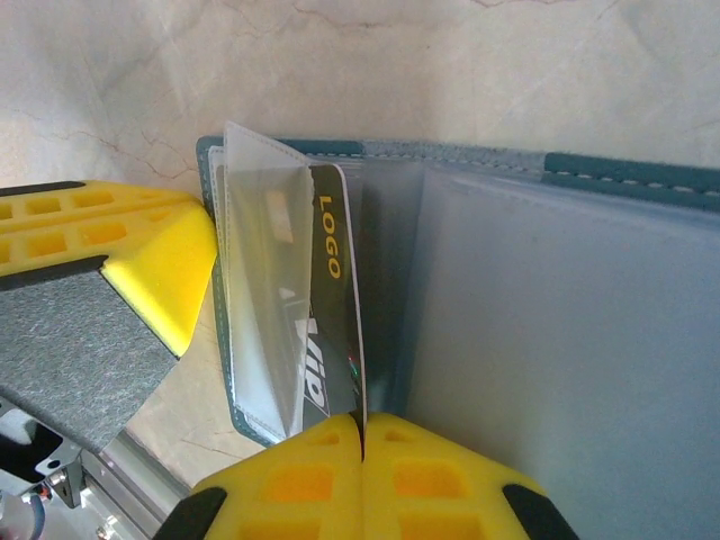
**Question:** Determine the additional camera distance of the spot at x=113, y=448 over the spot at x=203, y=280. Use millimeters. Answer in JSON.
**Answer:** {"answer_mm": 127}

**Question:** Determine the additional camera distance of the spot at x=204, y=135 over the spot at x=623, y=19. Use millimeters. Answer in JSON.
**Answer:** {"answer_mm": 61}

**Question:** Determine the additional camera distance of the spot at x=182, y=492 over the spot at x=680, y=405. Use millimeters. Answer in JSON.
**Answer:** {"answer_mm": 139}

